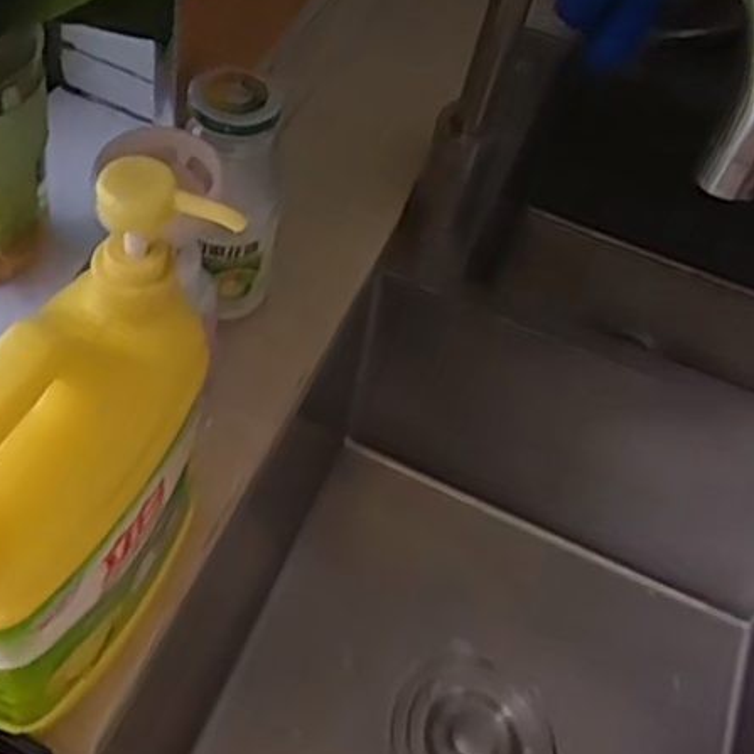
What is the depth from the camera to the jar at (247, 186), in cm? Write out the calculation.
Opposite edges: (233, 66), (233, 318)
Actual size across the line of sight: about 14.3 cm
Size in pixels = 318 - 66 = 252 px
Focal length: about 1000 px
Depth = focal length * actual size / size in pixels = 1000 * 14.3 / 252 = 56.7 cm
